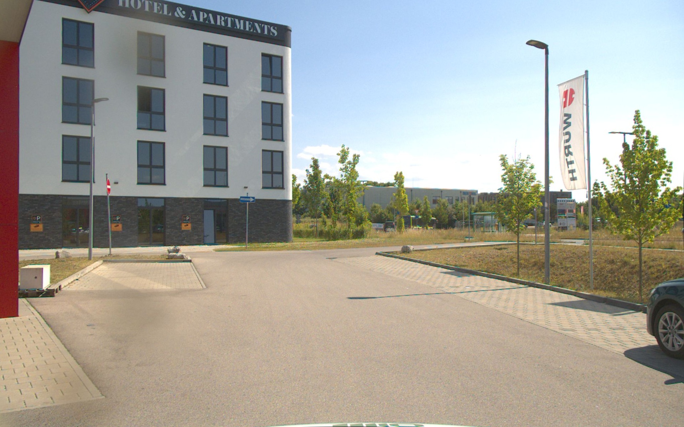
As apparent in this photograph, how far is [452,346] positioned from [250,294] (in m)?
5.91

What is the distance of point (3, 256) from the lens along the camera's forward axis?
862 cm

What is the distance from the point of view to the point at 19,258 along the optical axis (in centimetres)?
874

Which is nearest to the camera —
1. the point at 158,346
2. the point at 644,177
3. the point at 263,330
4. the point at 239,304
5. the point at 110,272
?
the point at 158,346

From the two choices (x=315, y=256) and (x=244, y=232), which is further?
(x=244, y=232)

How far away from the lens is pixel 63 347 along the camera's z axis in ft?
22.3

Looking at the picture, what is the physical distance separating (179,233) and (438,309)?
93.2 feet

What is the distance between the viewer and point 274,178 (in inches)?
1584

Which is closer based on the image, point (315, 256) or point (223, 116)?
point (315, 256)

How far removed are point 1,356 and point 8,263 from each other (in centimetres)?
291

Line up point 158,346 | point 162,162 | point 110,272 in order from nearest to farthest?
point 158,346
point 110,272
point 162,162

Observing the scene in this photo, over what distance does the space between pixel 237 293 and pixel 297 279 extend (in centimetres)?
372

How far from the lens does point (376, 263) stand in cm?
2230

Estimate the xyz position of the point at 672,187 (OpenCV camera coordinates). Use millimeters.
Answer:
(8997, -592, 15932)

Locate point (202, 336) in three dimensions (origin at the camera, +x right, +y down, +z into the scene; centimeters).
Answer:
(-187, 156, 744)

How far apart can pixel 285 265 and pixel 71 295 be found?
31.1 feet

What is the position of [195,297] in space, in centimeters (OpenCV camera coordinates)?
(-302, 166, 1147)

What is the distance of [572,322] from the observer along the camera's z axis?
9126 mm

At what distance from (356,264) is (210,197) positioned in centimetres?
1809

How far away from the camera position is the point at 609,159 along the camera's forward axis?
1783 centimetres

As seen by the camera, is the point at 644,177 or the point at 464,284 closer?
the point at 464,284

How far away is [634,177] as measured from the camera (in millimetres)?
16614

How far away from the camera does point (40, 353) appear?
638 centimetres
